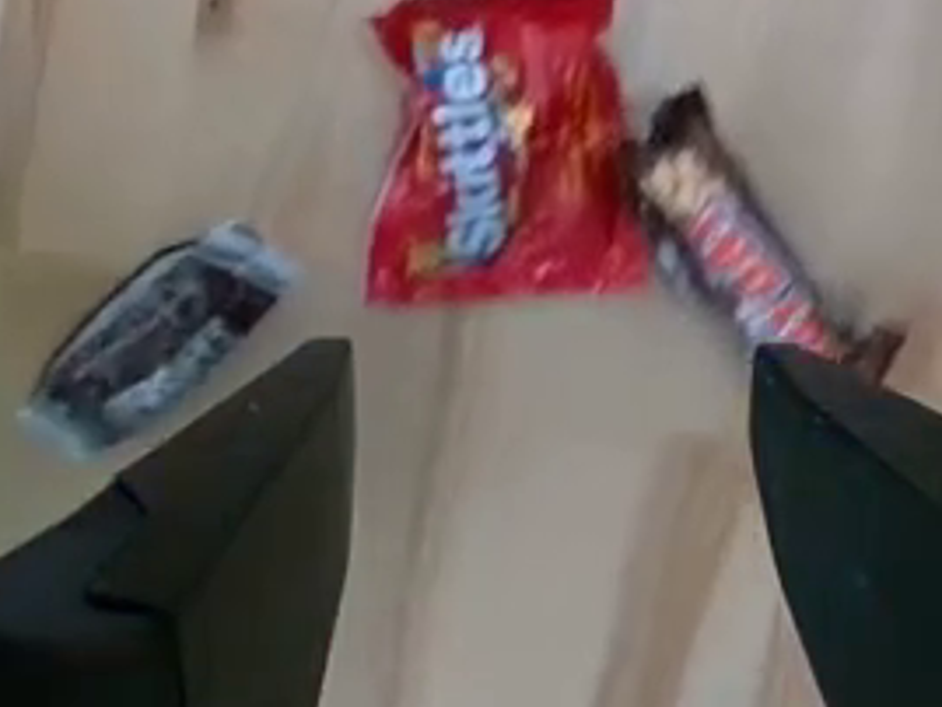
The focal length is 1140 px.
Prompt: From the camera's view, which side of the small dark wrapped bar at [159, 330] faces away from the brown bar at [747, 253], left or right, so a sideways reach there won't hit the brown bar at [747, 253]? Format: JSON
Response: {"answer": "left"}

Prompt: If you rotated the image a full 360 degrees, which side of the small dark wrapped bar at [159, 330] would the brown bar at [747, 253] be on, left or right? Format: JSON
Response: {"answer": "right"}

